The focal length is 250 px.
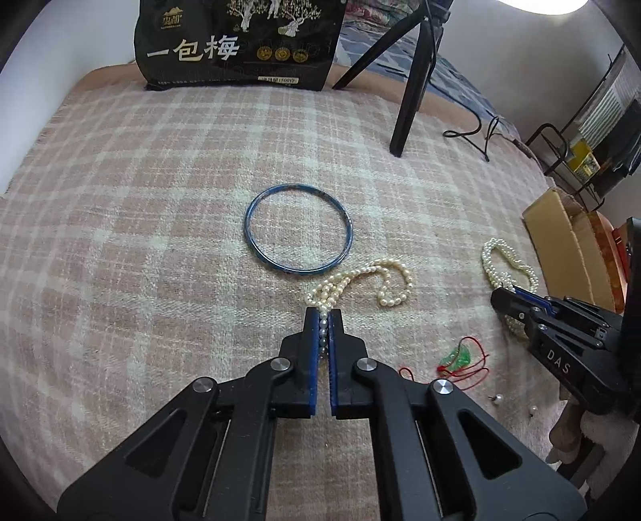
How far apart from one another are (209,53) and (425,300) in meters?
0.313

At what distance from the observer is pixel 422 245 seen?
17.5 cm

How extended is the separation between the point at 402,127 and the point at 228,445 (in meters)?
0.266

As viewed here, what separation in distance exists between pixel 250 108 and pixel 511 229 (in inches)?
12.32

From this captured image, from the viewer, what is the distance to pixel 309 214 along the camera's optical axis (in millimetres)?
163

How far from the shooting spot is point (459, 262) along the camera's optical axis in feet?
0.583

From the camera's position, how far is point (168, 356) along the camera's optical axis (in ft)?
0.338

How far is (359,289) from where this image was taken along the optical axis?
148mm

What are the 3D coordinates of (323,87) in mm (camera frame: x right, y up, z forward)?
(2, 202, 255)

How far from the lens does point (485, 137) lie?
327 mm

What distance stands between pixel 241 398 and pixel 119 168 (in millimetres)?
197

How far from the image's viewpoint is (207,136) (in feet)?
0.579

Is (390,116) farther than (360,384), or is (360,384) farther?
(390,116)

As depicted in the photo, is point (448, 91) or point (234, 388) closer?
point (234, 388)

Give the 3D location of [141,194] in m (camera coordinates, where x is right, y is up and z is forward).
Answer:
(-0.128, 0.042, 0.138)

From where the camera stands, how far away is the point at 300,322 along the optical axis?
0.131m

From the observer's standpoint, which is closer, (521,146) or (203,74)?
(203,74)
